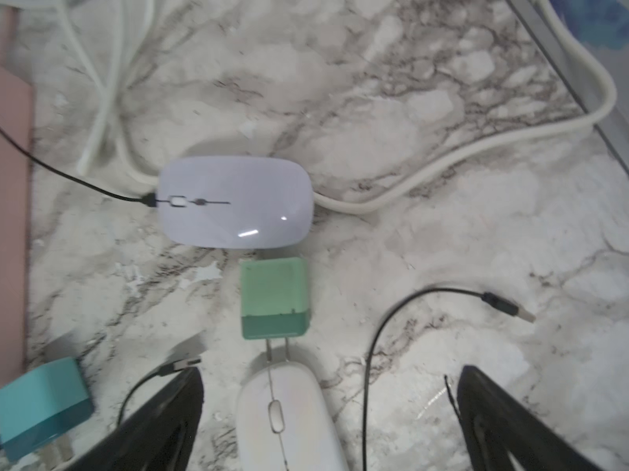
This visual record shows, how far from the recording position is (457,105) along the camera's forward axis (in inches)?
7.44

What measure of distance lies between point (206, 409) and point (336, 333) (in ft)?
0.342

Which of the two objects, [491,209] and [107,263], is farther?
[107,263]

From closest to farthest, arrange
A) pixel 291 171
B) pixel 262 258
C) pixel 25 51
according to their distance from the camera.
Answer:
1. pixel 291 171
2. pixel 262 258
3. pixel 25 51

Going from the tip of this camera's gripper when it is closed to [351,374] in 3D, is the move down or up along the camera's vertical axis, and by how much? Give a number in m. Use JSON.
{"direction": "down", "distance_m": 0.038}

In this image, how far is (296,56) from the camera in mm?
207

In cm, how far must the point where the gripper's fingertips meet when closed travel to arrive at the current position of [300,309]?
6.8

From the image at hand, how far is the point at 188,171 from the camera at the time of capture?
178 mm

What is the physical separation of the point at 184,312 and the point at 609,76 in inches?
13.38

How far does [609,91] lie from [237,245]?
0.894 feet

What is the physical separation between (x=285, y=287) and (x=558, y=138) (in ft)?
0.692

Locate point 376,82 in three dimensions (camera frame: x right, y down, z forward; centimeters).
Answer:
(4.7, -10.8, 19.7)

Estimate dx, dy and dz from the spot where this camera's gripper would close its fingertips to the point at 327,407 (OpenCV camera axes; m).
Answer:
(0.005, 0.058, 0.083)

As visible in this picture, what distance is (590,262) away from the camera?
169 mm

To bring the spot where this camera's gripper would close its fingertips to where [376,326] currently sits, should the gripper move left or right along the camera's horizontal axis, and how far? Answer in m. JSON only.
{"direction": "right", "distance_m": 0.039}

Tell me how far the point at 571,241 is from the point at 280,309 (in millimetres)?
197

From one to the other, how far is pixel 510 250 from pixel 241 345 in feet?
0.642

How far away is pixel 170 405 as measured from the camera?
3.27 inches

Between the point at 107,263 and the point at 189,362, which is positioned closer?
the point at 189,362

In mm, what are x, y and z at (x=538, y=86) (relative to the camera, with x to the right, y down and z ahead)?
(161, -100, 184)

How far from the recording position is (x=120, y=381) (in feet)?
0.642

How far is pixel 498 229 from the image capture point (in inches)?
6.98

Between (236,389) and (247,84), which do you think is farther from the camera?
(247,84)

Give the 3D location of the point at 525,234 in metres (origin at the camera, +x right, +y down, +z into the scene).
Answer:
(0.144, 0.000, 0.175)

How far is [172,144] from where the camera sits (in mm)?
210

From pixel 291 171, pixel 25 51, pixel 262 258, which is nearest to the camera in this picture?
pixel 291 171

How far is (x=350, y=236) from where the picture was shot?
0.188 m
